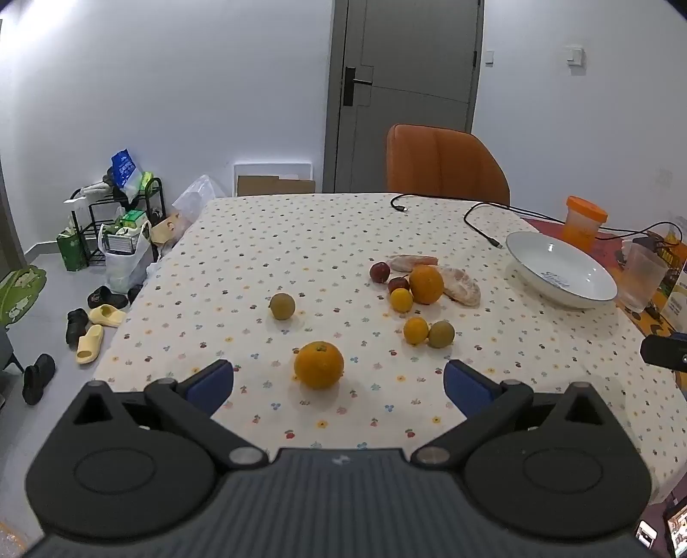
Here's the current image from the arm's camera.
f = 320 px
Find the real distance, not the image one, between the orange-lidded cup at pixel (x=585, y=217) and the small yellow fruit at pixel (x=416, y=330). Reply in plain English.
Somewhere around 520 mm.
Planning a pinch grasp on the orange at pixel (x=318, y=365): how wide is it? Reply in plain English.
Just about 39 mm.
